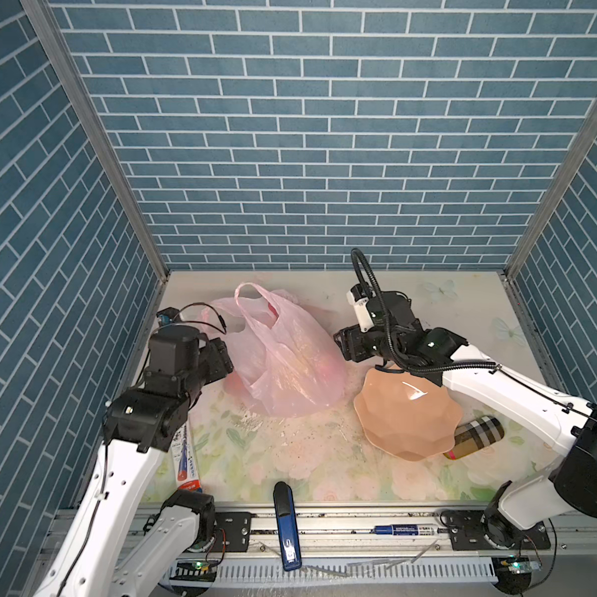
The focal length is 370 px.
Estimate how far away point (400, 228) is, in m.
1.134
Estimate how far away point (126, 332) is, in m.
1.059
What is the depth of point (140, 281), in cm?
114.0
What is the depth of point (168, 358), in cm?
49.7
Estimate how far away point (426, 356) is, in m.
0.568
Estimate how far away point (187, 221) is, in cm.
111.8
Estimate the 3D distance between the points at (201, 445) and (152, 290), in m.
0.599
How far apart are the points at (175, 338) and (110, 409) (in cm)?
11.8
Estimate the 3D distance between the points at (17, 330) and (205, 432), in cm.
43.7
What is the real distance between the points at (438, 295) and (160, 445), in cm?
94.2
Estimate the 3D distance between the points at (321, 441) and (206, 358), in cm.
39.3
